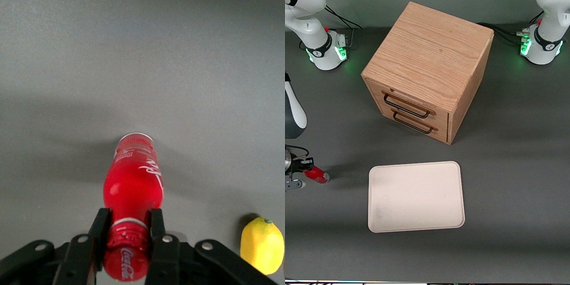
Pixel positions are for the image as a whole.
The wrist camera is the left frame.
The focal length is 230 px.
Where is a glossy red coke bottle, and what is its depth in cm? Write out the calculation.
Location: (133, 181)
Opposite edges: (105, 207), (160, 207)
Size in the image = 160 - 105 = 55 px
Physical size: about 3.9 cm
Depth = focal length * physical size / size in the image = 230 * 3.9 / 55 = 16.3 cm
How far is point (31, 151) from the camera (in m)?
0.290
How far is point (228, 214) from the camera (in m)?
0.323
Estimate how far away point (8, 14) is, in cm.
24.6
